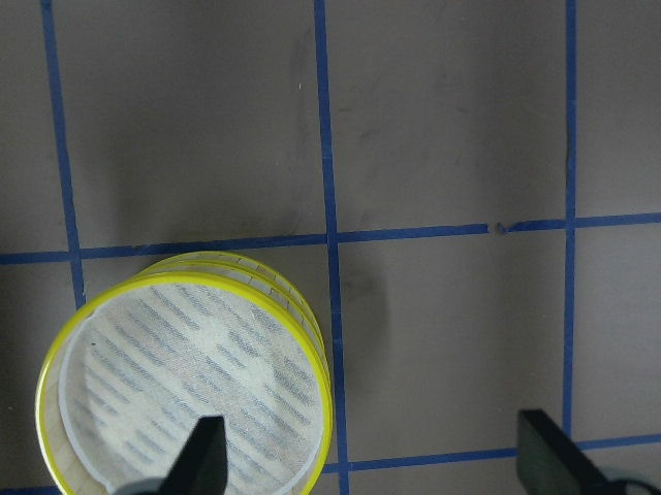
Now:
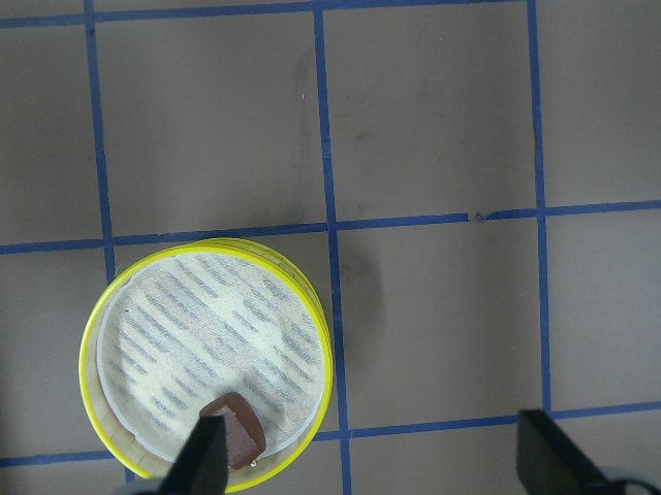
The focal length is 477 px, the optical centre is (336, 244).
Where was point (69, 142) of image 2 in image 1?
[25, 138]
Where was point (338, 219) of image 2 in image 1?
[339, 229]
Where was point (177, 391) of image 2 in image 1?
[153, 435]
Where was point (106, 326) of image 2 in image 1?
[69, 363]
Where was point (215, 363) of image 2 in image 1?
[197, 404]
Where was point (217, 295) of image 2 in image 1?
[198, 327]
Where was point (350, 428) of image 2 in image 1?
[350, 460]
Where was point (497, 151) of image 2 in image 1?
[523, 152]
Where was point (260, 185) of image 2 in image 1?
[250, 190]
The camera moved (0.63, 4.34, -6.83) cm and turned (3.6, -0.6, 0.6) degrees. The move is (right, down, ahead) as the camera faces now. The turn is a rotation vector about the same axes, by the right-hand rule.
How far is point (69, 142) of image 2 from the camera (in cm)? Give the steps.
Match in image 1: (25, 138)
Lens distortion: small
Corrected for the turn = (25, 138) rotated by (-3.6, 0.6, -0.6) degrees = (35, 173)
Parallax in x = 35 − 69 = -34 px
Pixels from centre = 35 − 336 = -301 px
Depth = (focal length × move right − pixels from centre × move ahead) / parallax = (477 × 0.63 − (-301) × (-6.83)) / (-34) = (300.51 − 2055.83) / (-34) = -1755.32 / (-34) = 51.6 cm
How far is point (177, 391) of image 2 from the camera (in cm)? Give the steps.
Match in image 1: (153, 435)
Lens distortion: small
Corrected for the turn = (153, 435) rotated by (-3.6, 0.6, -0.6) degrees = (156, 472)
Parallax in y = 472 − 391 = 81 px
Pixels from centre = 472 − 244 = 228 px
Depth = (focal length × move down − pixels from centre × move ahead) / parallax = (477 × 4.34 − 228 × (-6.83)) / 81 = (2070.18 − (-1557.24)) / 81 = 3627.42 / 81 = 44.8 cm
